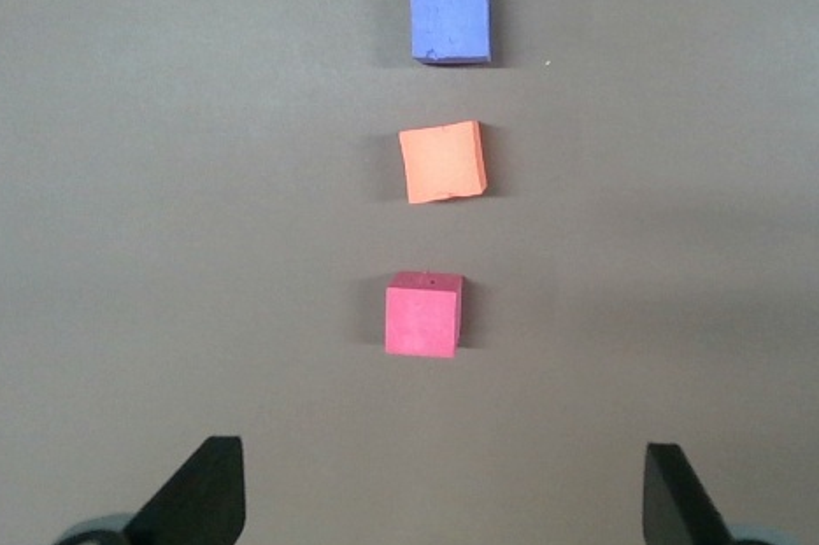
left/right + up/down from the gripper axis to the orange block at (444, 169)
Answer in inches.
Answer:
You'd move 1.0 inches left and 2.9 inches up.
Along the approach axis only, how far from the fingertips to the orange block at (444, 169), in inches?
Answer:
The orange block at (444, 169): 15.7 inches.
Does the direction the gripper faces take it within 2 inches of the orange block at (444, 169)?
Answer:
no
